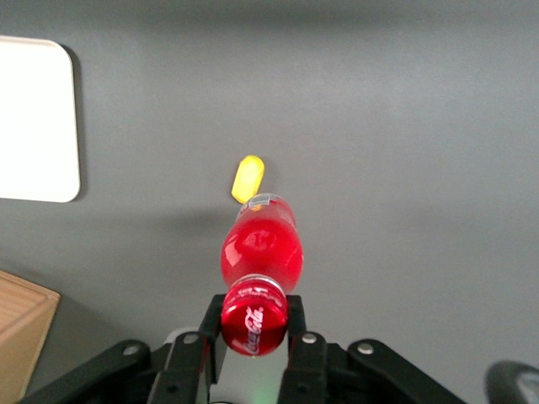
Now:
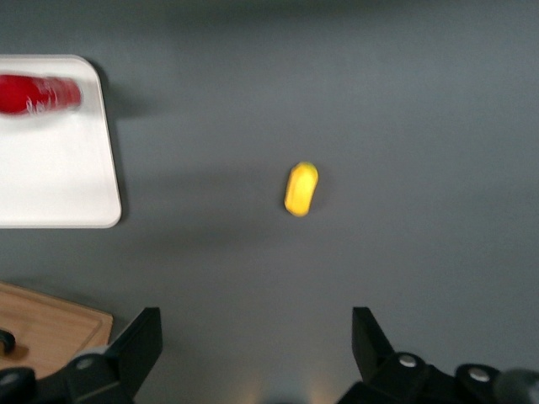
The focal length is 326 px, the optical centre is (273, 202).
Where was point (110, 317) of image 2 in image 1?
[57, 294]
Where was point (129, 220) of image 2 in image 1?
[87, 197]
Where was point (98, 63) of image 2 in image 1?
[72, 49]
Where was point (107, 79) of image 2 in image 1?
[79, 64]
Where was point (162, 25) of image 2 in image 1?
[134, 22]
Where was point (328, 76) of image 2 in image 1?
[279, 80]
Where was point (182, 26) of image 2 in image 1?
[151, 24]
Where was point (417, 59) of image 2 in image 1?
[357, 72]
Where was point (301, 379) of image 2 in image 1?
[241, 374]
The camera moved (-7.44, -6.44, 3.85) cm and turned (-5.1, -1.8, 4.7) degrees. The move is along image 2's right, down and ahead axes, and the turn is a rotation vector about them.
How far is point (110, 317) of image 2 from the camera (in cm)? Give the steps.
In image 1: (57, 294)
Lens distortion: small
Without the rotation = (57, 294) rotated by (5.1, 1.8, -4.7) degrees = (83, 278)
Disparity in y = 278 - 317 = -39 px
Pixels from centre = 278 - 202 = 76 px
Depth = (focal length * move down - pixels from centre * move ahead) / disparity = (326 * (-6.44) - 76 * 3.85) / (-39) = (-2099.44 - 292.6) / (-39) = -2392.04 / (-39) = 61.3 cm
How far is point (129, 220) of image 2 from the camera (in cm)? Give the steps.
In image 1: (87, 197)
Lens distortion: small
Without the rotation = (87, 197) rotated by (5.1, 1.8, -4.7) degrees = (99, 183)
Disparity in y = 183 - 220 = -37 px
Pixels from centre = 183 - 202 = -19 px
Depth = (focal length * move down - pixels from centre * move ahead) / disparity = (326 * (-6.44) - (-19) * 3.85) / (-37) = (-2099.44 - (-73.15)) / (-37) = -2026.29 / (-37) = 54.8 cm
